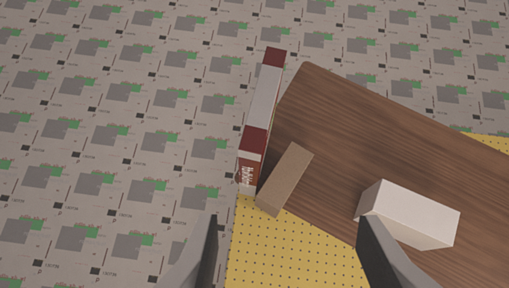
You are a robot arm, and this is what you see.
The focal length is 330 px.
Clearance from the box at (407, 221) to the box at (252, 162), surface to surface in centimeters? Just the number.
14.7
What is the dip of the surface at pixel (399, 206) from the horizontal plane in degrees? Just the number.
0
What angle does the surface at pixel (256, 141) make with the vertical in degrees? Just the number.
90
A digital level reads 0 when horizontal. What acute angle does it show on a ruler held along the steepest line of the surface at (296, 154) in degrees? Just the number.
0
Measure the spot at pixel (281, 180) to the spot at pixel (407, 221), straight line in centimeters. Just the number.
16.3
